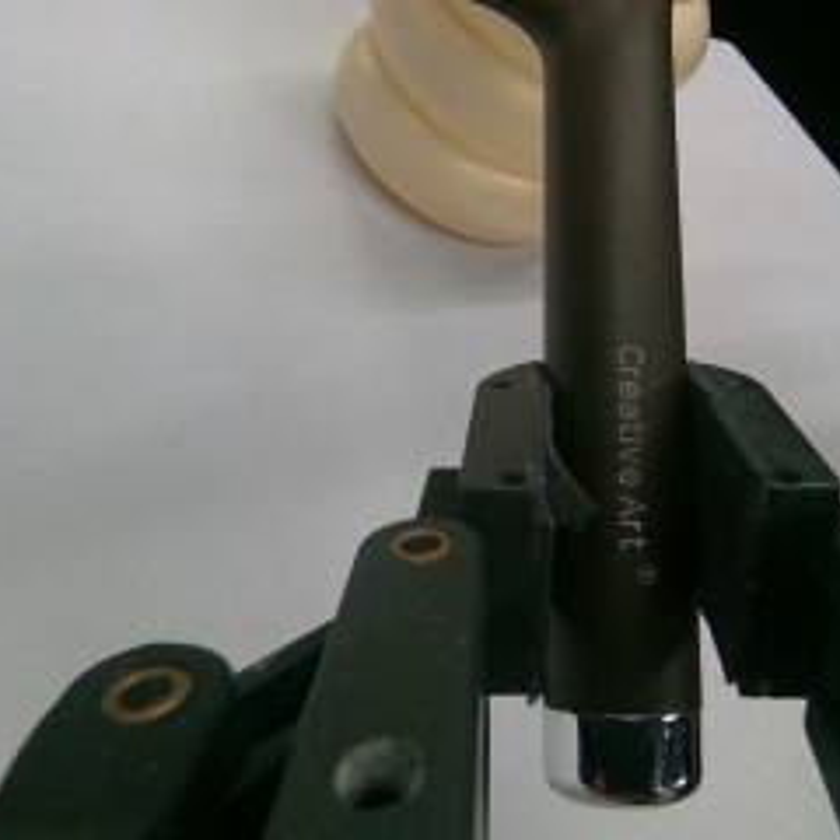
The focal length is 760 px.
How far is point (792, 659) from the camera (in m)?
0.073
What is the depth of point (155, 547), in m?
0.160
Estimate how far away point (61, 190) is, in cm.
19.7
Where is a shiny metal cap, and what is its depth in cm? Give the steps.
Pixel: (621, 757)
Endpoints: (544, 757), (698, 757)
Apparent span = 698 - 544 = 154 px
True span ≈ 1.7 cm
Distance = focal length · true span / apparent span = 760 · 1.7 / 154 = 8.4 cm
